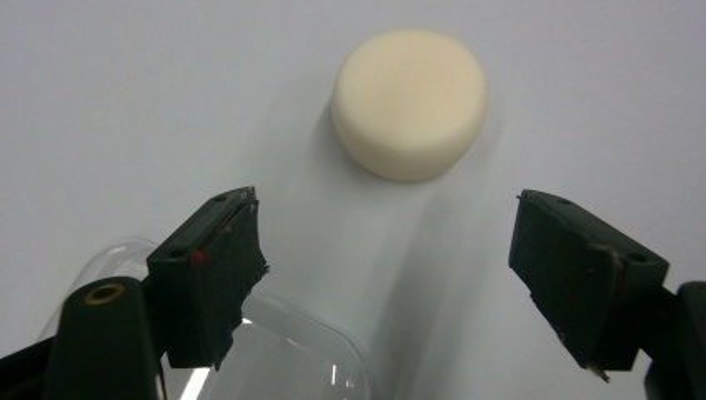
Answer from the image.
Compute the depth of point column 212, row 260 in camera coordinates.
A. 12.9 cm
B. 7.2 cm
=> B.
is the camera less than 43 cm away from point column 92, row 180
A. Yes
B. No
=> A.
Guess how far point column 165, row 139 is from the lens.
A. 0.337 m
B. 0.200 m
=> B.
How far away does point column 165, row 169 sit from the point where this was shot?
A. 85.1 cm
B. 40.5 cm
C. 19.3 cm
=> C.
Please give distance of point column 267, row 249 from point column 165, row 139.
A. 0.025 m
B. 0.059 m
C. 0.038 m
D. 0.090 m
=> D.
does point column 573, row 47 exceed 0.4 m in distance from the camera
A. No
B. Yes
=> A.
